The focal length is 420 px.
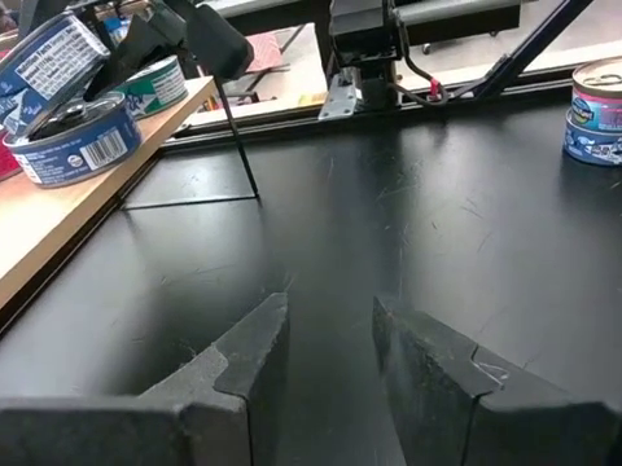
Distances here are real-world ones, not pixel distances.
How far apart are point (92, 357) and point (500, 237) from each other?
1.184 feet

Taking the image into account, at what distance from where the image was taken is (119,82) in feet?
0.931

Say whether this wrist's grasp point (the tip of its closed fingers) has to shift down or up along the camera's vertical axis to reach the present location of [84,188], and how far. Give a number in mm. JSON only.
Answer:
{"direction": "up", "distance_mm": 49}

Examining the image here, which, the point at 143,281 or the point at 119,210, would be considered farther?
the point at 119,210

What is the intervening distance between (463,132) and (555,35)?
14.5 cm

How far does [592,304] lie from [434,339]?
26.8 cm

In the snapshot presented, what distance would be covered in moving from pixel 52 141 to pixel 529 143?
44.8 cm

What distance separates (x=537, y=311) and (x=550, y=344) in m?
0.028

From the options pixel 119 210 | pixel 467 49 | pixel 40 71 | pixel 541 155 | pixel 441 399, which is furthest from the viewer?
pixel 467 49

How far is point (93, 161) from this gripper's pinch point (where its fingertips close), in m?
0.229

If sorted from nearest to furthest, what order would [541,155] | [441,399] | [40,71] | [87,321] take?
[441,399] < [40,71] < [87,321] < [541,155]

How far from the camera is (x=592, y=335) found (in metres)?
0.268

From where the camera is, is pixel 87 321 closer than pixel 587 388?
No

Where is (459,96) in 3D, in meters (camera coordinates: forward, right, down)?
(0.550, 0.191, -0.177)

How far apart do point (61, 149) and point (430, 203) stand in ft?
1.043

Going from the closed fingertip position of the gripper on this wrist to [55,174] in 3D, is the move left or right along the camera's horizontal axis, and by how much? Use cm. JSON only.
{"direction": "left", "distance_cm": 17.3}

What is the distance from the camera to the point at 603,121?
38.3 cm

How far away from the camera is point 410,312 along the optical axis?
92mm

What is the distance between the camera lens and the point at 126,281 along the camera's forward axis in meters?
0.427

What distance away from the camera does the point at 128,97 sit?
342 millimetres

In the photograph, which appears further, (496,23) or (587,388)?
(496,23)

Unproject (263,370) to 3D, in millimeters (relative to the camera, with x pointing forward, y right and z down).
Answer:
(66, -8, 22)

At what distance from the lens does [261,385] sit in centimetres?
6.5

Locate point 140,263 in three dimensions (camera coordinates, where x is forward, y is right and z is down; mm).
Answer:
(448, -185, 33)

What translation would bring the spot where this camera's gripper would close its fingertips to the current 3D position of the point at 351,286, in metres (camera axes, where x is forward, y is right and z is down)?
(0.240, 0.028, 0.025)

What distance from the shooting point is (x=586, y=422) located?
40 mm

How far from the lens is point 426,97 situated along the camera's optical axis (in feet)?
1.904
